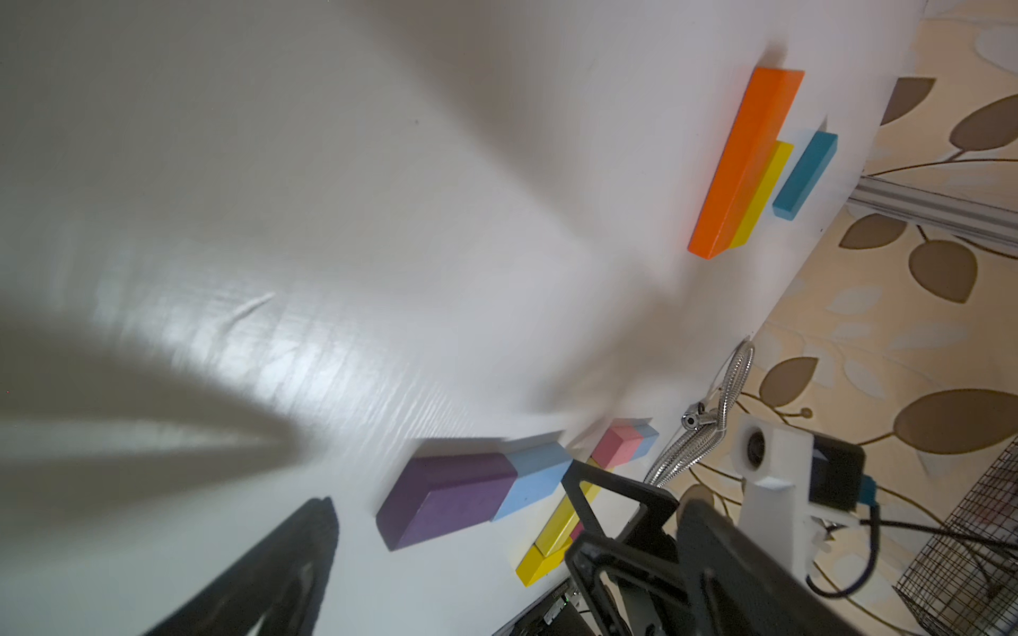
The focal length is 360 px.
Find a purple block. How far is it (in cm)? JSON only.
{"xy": [445, 501], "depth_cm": 13.6}
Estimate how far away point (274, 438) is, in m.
0.09
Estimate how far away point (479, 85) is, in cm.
8.2
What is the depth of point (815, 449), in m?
0.20
